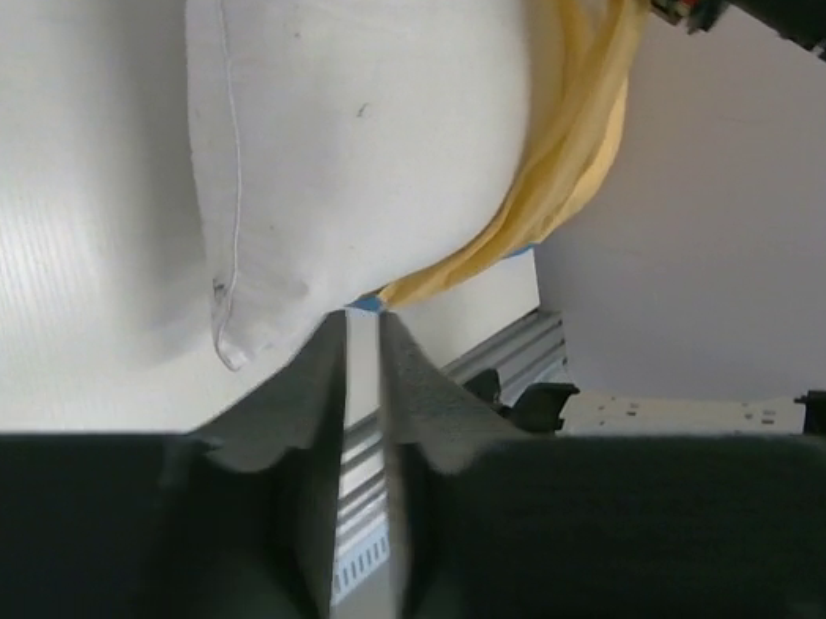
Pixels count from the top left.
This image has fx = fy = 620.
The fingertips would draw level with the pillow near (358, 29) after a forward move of 24.1 cm.
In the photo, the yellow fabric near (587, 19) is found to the right of the gripper.
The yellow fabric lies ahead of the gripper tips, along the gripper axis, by 30.1 cm.
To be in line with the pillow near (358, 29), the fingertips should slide 0.4 cm to the left.
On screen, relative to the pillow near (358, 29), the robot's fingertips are lower.
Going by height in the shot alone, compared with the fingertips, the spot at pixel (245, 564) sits lower.
